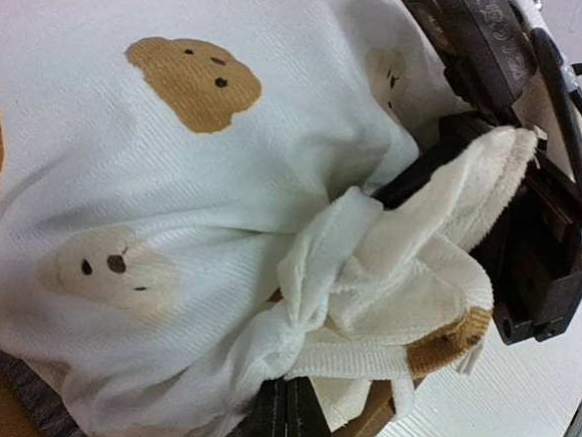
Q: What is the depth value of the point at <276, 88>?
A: approx. 0.096m
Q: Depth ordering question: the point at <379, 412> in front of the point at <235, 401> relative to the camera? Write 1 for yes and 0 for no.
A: 0
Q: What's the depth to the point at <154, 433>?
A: approx. 0.078m
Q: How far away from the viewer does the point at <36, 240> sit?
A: approx. 0.078m
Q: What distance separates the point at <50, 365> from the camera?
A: approx. 0.076m
